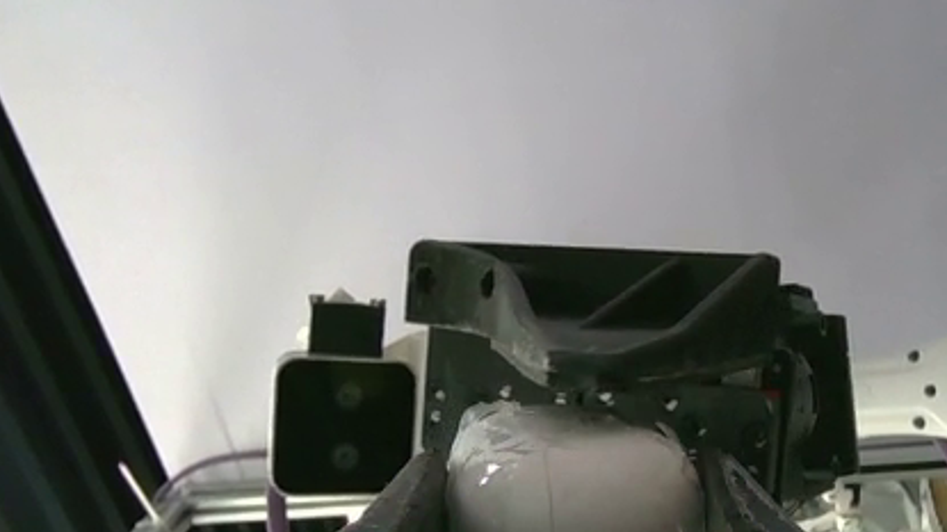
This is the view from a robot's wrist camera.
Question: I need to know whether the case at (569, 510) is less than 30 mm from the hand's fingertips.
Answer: yes

